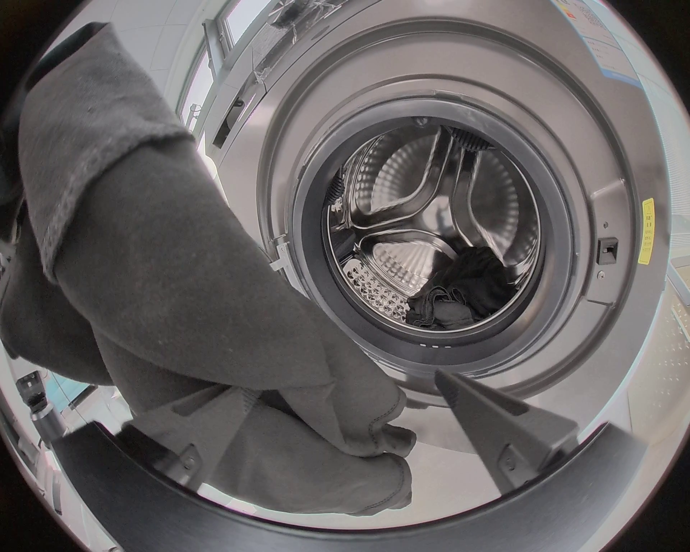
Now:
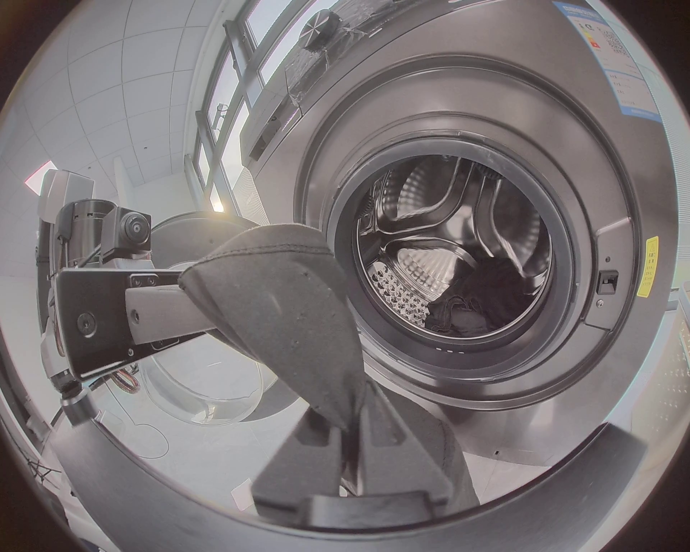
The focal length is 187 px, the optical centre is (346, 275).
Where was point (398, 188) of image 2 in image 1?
[372, 180]
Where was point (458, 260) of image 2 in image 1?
[436, 252]
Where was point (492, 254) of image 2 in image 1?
[471, 244]
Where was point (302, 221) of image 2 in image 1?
[266, 210]
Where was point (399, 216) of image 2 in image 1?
[373, 209]
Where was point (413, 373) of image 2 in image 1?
[395, 372]
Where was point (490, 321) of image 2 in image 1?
[474, 312]
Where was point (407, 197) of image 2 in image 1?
[381, 189]
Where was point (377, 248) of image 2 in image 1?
[351, 244]
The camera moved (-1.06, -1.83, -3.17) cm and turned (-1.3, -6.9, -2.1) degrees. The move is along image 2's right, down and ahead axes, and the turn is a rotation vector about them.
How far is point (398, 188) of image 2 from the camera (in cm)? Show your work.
Match in image 1: (372, 180)
Lens distortion: too large to triangulate
Depth by eye ≈ 47.3 cm
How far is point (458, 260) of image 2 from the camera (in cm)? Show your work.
Match in image 1: (436, 252)
Lens distortion: too large to triangulate
Depth by eye ≈ 42.5 cm
